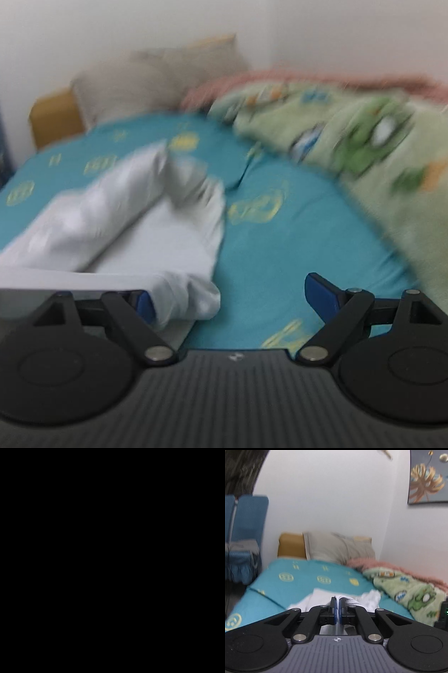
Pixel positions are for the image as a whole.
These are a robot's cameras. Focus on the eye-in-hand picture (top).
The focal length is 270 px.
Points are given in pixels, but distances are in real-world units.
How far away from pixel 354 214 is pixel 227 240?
17.6 centimetres

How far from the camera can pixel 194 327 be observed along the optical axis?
8.30 inches

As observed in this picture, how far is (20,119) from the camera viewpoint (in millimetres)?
858

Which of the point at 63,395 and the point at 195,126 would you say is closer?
the point at 63,395

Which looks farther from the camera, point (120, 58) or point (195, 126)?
point (120, 58)

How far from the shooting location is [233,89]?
0.612m

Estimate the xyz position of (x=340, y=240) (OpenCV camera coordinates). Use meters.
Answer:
(0.139, 0.020, 0.297)

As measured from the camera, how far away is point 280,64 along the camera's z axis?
1.038 metres

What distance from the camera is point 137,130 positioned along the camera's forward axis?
2.392ft

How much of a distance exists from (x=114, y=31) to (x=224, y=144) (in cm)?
80.4

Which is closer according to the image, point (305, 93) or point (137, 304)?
point (137, 304)

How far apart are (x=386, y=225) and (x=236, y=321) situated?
0.200 meters

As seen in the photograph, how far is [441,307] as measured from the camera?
16.6cm

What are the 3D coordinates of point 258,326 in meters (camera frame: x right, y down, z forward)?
(0.028, 0.086, 0.212)

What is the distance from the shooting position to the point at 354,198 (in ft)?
1.114

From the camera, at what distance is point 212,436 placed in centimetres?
3.4

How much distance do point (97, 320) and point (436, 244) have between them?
25.7cm
